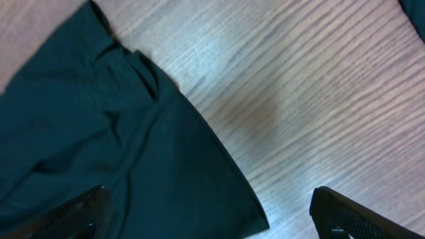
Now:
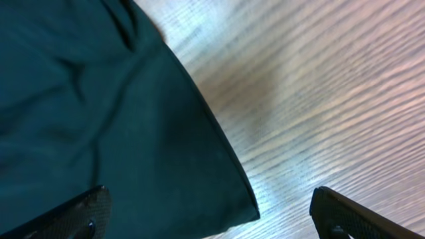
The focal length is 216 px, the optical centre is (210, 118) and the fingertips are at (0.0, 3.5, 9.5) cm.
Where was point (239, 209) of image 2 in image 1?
[251, 221]
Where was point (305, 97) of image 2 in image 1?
[293, 122]
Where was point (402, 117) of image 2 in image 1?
[375, 130]
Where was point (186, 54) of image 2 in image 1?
[196, 97]
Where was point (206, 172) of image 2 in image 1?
[220, 191]
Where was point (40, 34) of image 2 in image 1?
[91, 96]
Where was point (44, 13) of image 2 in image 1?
[94, 81]
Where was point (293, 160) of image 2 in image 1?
[292, 174]
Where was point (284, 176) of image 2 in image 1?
[286, 189]
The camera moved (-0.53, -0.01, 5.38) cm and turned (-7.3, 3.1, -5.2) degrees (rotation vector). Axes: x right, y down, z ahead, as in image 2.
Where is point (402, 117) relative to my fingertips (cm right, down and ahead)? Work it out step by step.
Same point in image 1: (375, 130)
Lens distortion: small
Corrected for the turn = (375, 130) rotated by (7.3, -3.1, 5.2) degrees = (356, 116)
Disparity in x = 356 - 402 = -46 px
Pixels from centre = 356 - 210 = 146 px
Depth = (focal length · move right - pixels from centre · move ahead) / disparity = (216 · (-0.53) - 146 · 5.38) / (-46) = (-114.48 - 785.48) / (-46) = -899.96 / (-46) = 19.6 cm
Right of the camera ≈ 17.6 cm
Down from the camera ≈ -0.1 cm
From the fingertips = (right, down, depth) - fingertips = (17.6, -0.1, 19.6) - (0.0, 3.5, 9.5) = (17.6, -3.6, 10.1) cm
Between the fingers? no
